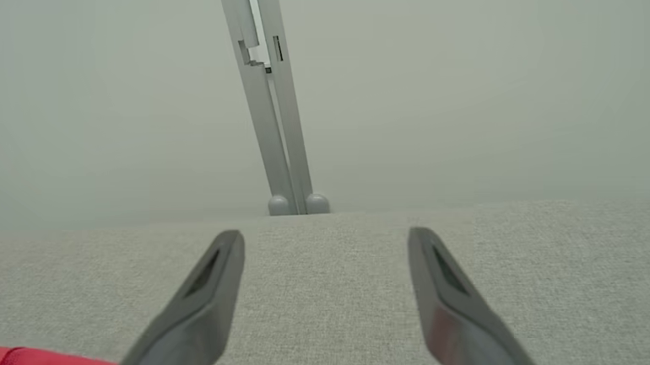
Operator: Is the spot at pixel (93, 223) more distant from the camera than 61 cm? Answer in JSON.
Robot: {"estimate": true}
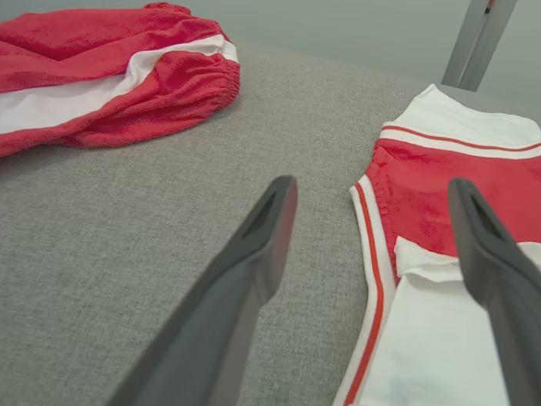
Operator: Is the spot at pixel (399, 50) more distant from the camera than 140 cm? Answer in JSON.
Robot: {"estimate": false}
